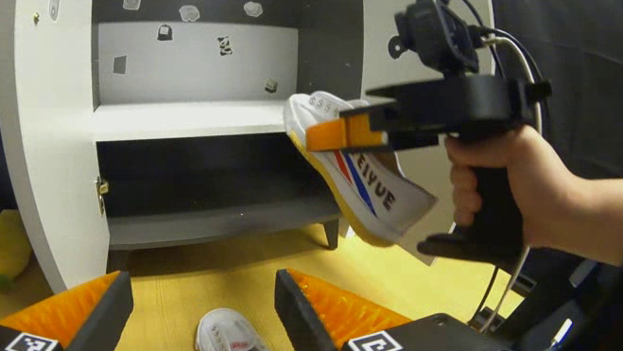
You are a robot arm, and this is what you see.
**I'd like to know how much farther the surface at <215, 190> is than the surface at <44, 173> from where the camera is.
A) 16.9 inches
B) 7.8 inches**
A

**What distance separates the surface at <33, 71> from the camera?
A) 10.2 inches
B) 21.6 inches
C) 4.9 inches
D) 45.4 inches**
C

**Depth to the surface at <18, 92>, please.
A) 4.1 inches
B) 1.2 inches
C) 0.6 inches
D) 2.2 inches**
A

